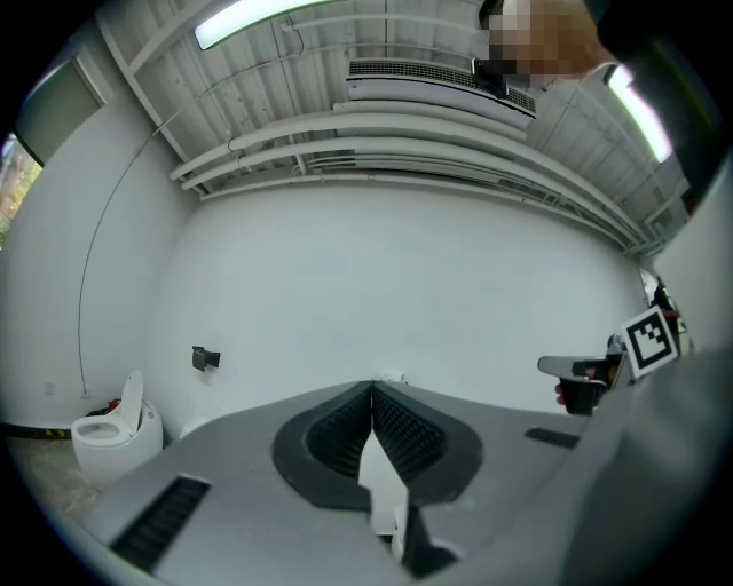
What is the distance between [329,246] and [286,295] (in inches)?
15.81

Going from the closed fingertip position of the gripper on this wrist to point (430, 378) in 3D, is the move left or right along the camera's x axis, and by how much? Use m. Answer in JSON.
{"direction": "right", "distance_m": 0.302}

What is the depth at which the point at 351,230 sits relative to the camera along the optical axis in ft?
3.615

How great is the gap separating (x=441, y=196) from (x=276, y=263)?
130.8cm

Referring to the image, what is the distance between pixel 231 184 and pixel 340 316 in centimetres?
196.3

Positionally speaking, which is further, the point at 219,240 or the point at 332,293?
the point at 219,240

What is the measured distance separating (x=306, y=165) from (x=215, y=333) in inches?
55.58

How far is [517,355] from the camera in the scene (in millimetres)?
775

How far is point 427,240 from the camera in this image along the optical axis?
1052 millimetres

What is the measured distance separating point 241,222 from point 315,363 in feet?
4.252

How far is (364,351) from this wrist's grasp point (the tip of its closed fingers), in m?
0.773

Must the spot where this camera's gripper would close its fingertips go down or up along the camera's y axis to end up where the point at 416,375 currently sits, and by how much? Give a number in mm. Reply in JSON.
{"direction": "down", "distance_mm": 366}

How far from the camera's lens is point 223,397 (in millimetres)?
756

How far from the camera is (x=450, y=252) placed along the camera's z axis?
3.334 ft

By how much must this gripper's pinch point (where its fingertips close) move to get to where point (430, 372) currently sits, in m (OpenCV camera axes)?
(0.303, 0.353, 0.677)

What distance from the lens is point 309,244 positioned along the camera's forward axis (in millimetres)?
1080

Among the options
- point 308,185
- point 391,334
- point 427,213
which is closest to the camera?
point 391,334

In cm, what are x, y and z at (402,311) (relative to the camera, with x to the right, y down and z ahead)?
(18.6, 11.0, 90.3)

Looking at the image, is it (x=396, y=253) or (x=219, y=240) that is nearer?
(x=396, y=253)

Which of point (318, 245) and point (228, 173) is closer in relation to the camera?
point (318, 245)

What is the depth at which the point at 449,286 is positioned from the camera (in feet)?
3.080

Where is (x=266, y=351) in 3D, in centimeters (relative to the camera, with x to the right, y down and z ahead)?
(-56.4, 33.9, 85.4)

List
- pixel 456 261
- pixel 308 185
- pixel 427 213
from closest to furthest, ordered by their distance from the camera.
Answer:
pixel 456 261 → pixel 427 213 → pixel 308 185

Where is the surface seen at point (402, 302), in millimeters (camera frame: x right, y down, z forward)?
(189, 62, 921)

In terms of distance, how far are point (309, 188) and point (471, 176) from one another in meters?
1.328

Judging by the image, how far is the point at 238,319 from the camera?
3.028 feet

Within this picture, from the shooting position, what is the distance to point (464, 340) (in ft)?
2.723
